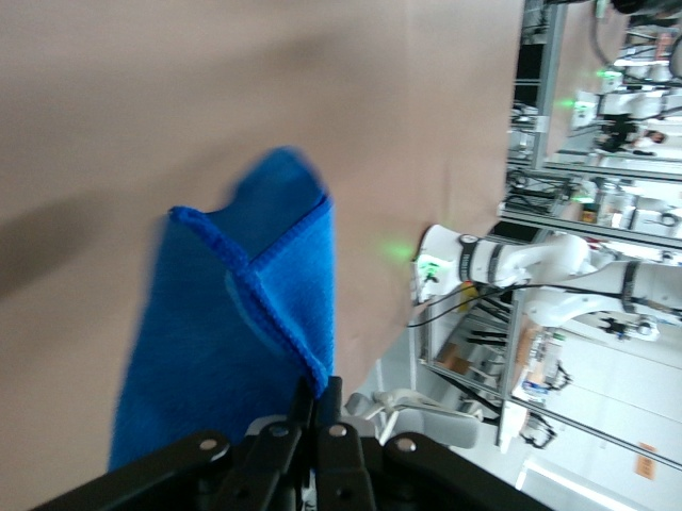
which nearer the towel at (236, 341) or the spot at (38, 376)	The towel at (236, 341).
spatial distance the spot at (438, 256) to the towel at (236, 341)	39 inches.
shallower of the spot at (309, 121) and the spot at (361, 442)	The spot at (361, 442).
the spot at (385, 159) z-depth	35 inches.
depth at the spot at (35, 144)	15 inches.
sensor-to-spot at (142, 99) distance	18 inches.
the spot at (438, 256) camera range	44 inches.
